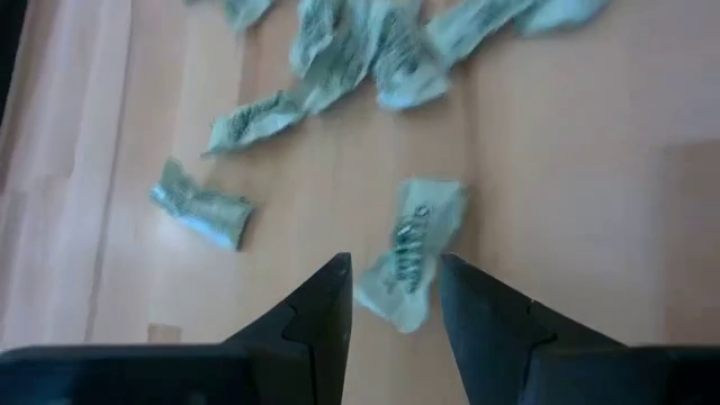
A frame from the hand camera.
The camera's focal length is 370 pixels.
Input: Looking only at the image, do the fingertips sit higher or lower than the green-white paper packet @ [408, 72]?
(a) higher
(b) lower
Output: b
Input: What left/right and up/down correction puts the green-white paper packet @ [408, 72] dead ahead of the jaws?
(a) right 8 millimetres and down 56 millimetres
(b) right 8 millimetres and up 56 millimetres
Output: b
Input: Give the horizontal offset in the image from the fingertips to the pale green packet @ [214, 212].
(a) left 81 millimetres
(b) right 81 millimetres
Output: a
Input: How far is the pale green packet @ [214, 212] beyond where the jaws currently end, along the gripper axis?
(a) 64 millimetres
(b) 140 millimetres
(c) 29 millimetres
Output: a
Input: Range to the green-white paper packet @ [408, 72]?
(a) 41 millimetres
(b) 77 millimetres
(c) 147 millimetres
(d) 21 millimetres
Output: c
